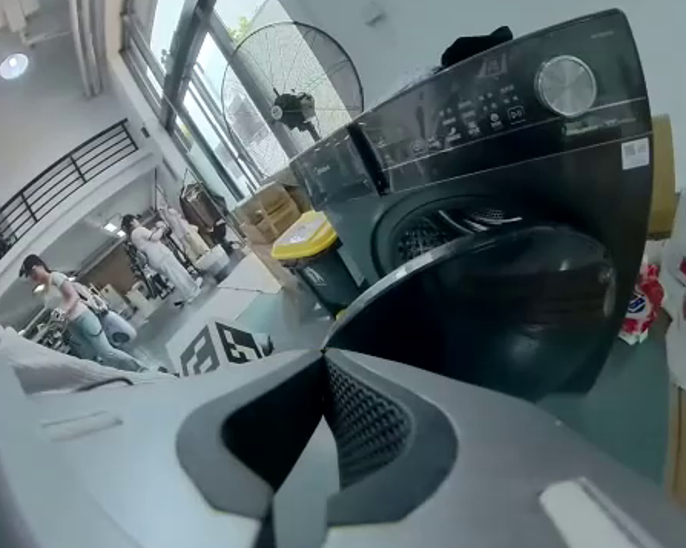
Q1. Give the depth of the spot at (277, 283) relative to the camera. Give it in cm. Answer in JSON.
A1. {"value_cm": 207.7}

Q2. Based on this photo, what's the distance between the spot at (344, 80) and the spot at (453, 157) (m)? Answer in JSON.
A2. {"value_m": 0.881}

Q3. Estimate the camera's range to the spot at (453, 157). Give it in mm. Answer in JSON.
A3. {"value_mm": 279}

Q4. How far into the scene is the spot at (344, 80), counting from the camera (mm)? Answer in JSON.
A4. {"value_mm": 811}

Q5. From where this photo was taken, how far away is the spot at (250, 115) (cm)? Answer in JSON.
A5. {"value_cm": 187.1}

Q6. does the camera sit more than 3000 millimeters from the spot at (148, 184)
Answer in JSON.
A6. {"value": true}

